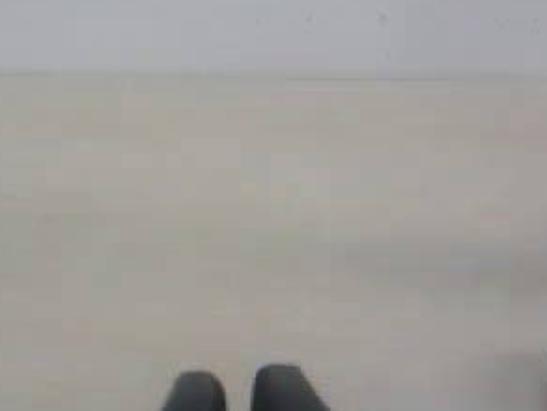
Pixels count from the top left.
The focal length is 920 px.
**I want the one farther from the camera, point (47,184) or point (135,387).**
point (47,184)

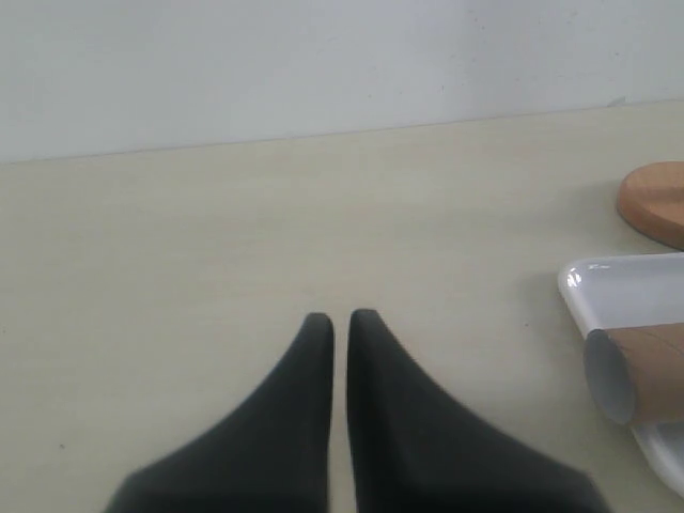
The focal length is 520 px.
**I want the one farther from the camera, point (628,159) or point (392,388).**
point (628,159)

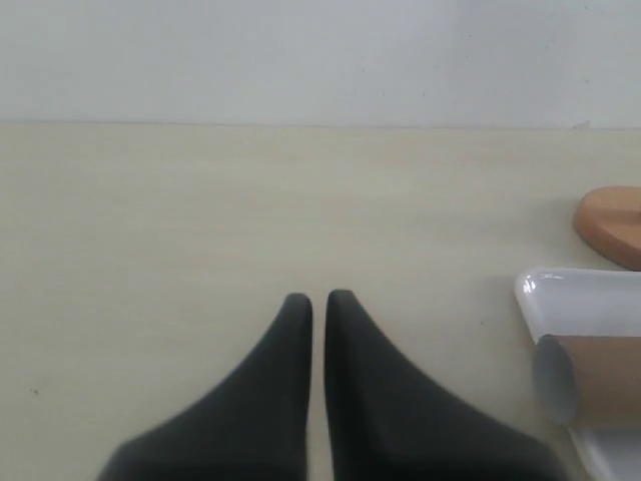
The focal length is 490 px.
**I want the one farther from the camera, point (629,84) or point (526,194).**
point (629,84)

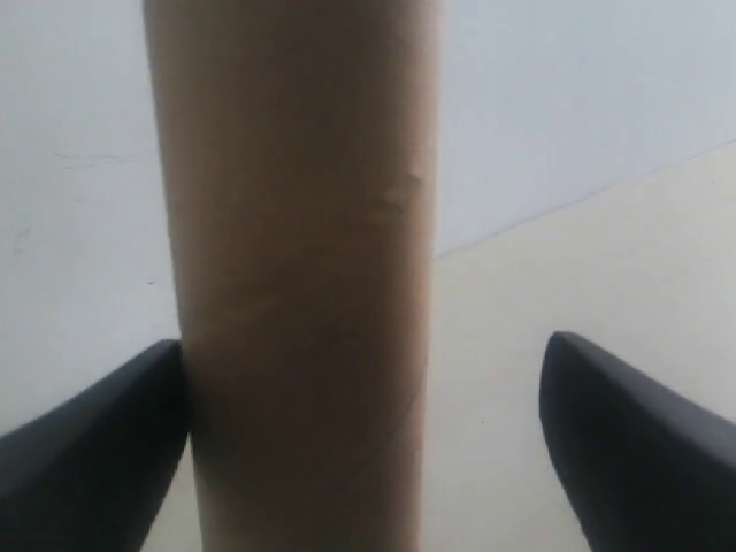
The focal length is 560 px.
**I want the one farther from the camera, point (24,191) or point (216,62).**
point (24,191)

